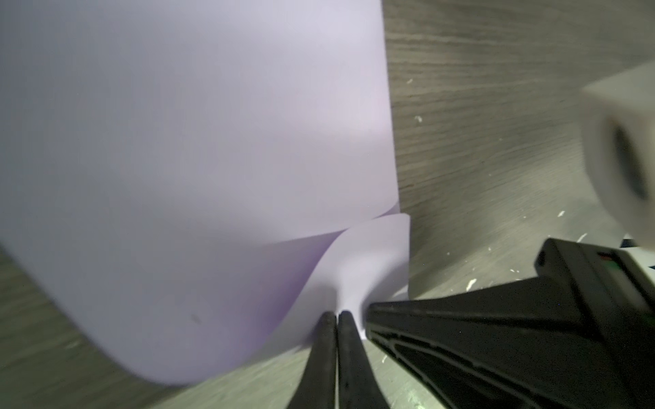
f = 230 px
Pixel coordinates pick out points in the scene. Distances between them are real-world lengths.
**How far is it from pixel <337, 81> over to pixel <124, 350>?**
98 mm

**How far is it from pixel <288, 71> over to pixel <413, 316>?**
97 mm

**How far is it from pixel <456, 243> over to pixel <488, 171>?**
43 mm

**What is the distance between the camera and pixel <337, 81>?**
73 mm

